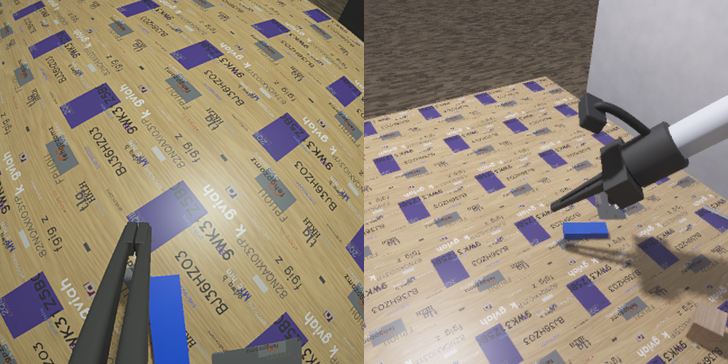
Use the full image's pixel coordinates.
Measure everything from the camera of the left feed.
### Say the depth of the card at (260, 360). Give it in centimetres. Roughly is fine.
about 19 centimetres

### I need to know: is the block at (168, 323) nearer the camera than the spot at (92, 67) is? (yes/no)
yes

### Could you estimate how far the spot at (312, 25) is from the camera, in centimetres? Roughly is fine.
about 41 centimetres

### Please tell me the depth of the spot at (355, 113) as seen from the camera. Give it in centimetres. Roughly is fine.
about 32 centimetres

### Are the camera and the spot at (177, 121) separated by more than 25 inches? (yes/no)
no

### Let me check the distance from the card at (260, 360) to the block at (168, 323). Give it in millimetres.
about 94 millimetres

